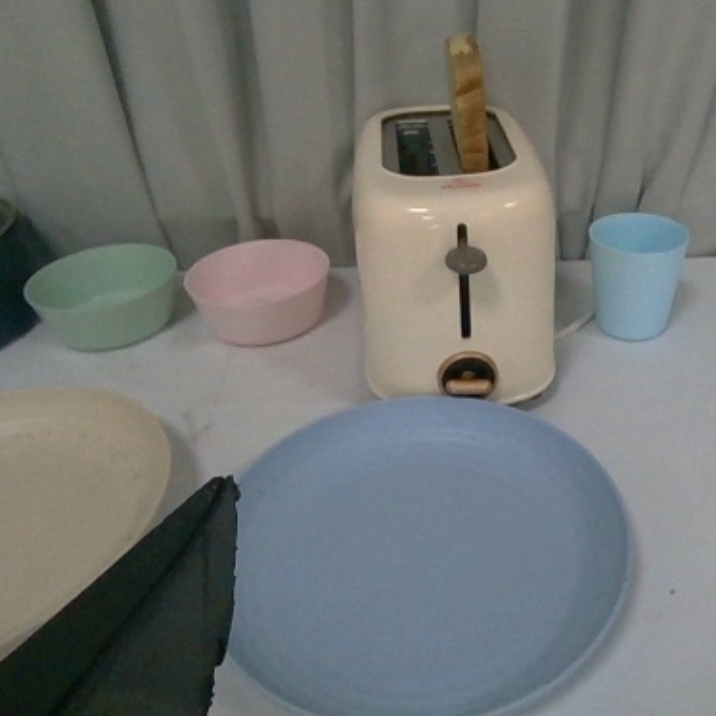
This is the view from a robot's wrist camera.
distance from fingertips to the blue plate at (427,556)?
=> 34.2 cm, roughly.
